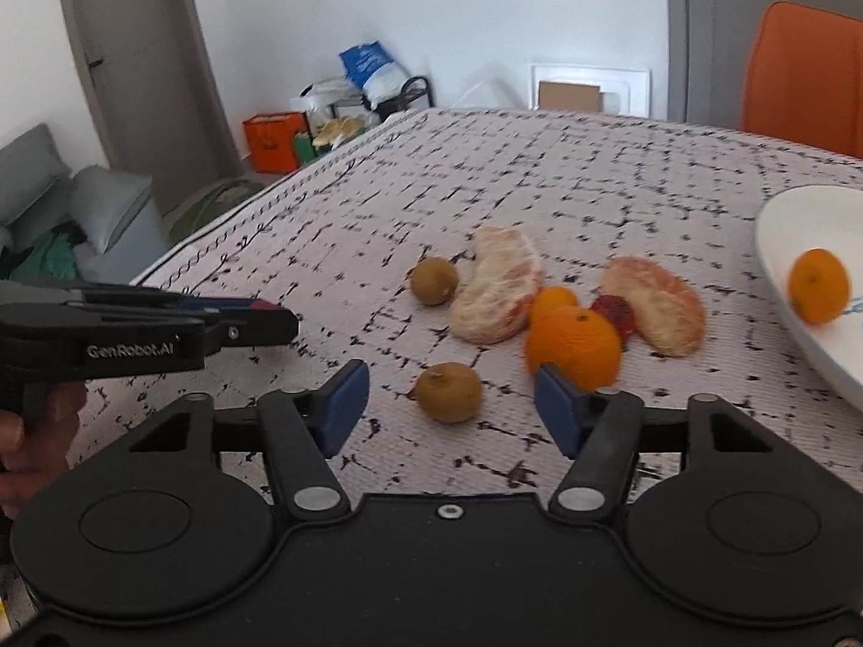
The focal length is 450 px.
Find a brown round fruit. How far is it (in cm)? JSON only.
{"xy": [445, 392], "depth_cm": 17.5}
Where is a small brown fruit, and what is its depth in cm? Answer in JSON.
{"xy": [436, 275], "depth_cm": 23.9}
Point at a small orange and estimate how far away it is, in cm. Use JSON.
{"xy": [817, 278], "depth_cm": 16.3}
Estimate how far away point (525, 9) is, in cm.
151.9
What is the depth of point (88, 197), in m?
1.36
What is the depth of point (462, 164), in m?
0.40
